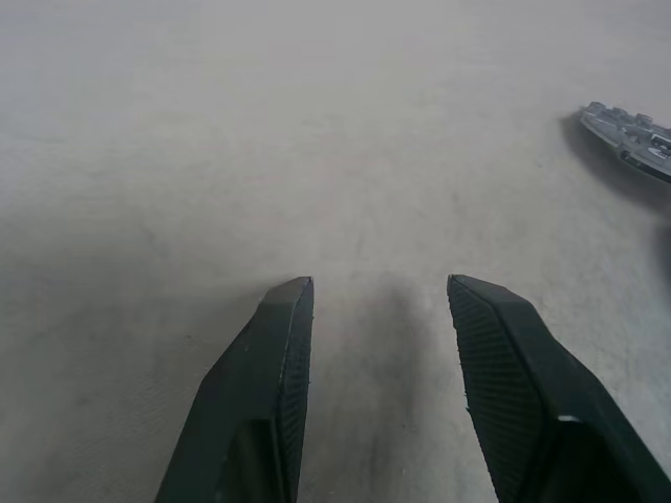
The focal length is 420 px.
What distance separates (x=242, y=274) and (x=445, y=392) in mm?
59

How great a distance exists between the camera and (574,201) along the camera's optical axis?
0.478 ft

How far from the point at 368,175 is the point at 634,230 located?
0.096 meters

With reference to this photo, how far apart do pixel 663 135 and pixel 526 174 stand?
1.92 inches

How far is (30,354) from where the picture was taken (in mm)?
87

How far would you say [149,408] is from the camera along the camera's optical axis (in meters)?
0.086

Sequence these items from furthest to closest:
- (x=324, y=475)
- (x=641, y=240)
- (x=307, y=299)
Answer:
(x=641, y=240), (x=307, y=299), (x=324, y=475)

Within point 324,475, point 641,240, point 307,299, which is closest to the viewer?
point 324,475

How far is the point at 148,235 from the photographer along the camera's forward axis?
4.31 inches

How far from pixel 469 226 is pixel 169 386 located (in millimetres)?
97

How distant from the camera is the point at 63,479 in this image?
0.076m

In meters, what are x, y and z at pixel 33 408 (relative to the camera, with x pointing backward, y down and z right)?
(-0.081, 0.031, -0.062)

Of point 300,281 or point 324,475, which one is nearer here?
point 324,475

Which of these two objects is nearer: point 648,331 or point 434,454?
point 434,454

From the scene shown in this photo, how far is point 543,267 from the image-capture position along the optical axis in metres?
0.138

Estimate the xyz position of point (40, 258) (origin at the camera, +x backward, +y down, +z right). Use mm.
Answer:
(-100, 1, -73)

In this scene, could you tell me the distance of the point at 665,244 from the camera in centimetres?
14.1

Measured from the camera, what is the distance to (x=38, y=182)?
0.366ft

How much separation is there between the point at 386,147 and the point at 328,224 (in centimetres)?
4.2

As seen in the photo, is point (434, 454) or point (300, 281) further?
point (300, 281)

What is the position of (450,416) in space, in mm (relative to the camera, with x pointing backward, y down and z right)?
(-97, 39, 27)

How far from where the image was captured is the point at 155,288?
0.101 meters
